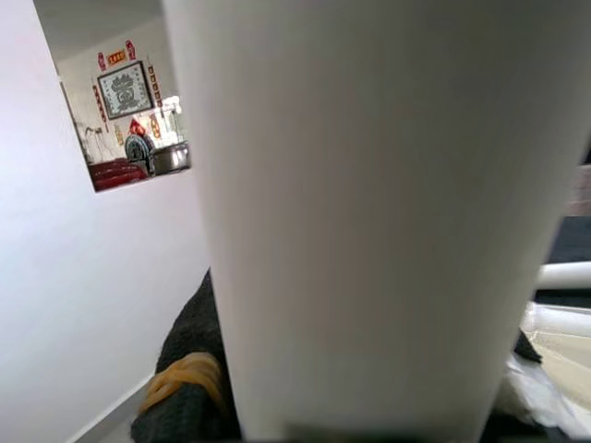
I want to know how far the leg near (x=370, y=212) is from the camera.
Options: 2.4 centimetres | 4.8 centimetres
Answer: 4.8 centimetres
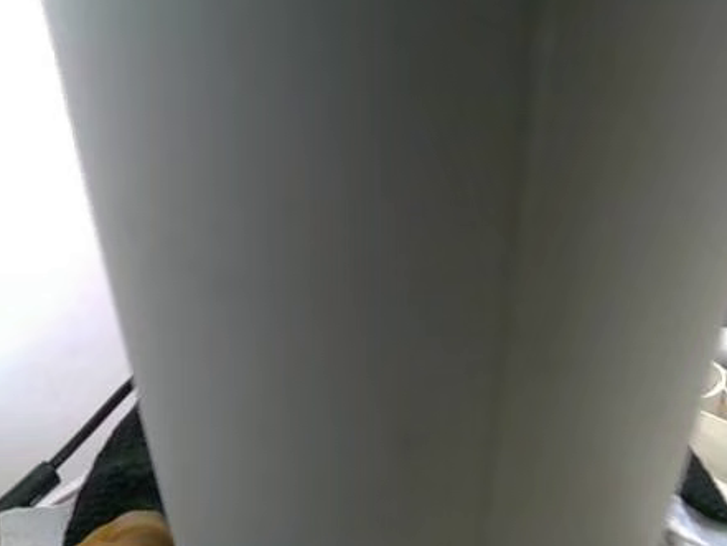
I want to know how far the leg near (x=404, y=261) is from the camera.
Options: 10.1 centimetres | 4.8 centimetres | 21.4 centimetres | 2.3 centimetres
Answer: 4.8 centimetres
